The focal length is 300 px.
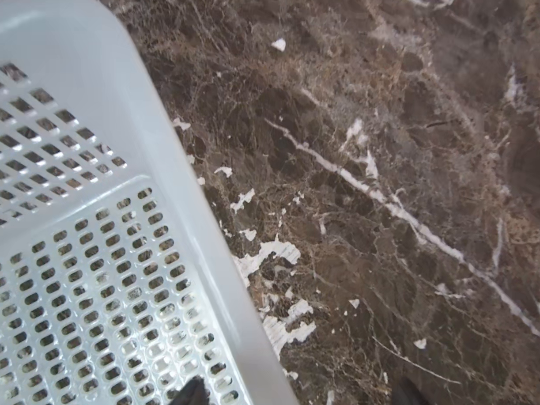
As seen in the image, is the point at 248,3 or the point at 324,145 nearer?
the point at 324,145

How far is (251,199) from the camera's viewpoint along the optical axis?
219mm

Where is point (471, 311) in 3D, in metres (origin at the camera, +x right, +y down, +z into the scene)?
(0.142, 0.072, 0.191)

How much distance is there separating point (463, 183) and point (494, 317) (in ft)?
0.301

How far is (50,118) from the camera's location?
0.541ft

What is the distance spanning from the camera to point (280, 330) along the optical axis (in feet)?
0.657

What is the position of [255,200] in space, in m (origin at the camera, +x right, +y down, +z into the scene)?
(-0.009, -0.001, 0.218)

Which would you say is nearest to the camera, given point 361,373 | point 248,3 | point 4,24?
point 4,24

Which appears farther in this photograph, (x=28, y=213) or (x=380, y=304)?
(x=28, y=213)

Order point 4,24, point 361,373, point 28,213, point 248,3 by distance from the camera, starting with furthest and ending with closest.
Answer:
point 248,3, point 28,213, point 361,373, point 4,24

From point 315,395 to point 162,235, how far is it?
0.494 ft

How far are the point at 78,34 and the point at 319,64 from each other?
6.19 inches

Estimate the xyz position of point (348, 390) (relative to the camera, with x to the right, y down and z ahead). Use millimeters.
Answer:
(54, 120, 189)

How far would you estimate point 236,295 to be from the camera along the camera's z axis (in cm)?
11.2

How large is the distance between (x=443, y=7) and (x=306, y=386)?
0.288 metres

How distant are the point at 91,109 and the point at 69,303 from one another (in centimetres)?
12.9

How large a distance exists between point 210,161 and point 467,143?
7.55 inches

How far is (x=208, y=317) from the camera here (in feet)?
0.677

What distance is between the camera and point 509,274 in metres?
0.193

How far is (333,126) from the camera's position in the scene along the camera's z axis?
22.4 centimetres

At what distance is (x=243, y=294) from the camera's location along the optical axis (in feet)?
0.371

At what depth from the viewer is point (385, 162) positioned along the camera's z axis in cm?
21.6
